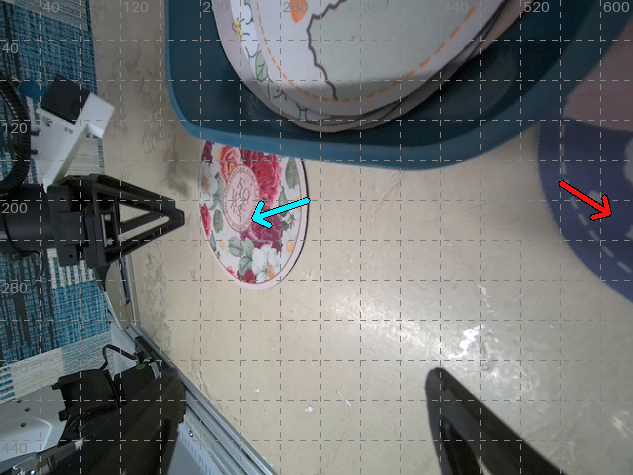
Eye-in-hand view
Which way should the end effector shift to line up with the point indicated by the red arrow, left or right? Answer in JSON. {"result": "right"}
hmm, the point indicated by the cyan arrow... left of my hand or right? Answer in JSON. {"result": "left"}
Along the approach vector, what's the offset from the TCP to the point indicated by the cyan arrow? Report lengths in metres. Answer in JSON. {"result_m": 0.197}
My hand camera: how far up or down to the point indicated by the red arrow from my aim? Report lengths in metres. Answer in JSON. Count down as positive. {"down_m": -0.043}
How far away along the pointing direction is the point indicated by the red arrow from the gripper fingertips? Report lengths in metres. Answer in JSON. {"result_m": 0.049}
